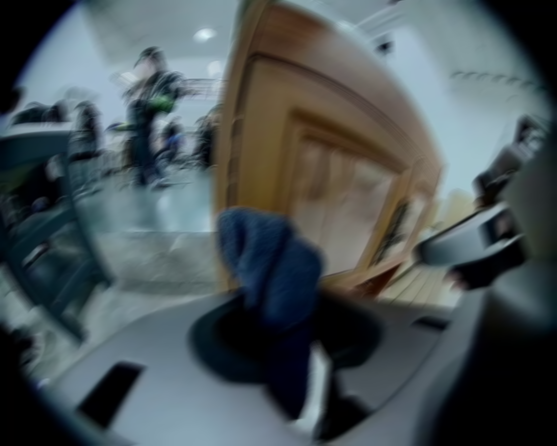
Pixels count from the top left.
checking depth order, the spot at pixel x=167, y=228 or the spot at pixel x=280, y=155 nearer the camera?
The spot at pixel x=280, y=155.
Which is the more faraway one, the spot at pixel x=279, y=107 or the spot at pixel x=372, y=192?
The spot at pixel x=372, y=192.
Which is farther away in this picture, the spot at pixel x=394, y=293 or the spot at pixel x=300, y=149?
The spot at pixel x=394, y=293.
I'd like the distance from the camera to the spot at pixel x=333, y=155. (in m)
0.109 m.
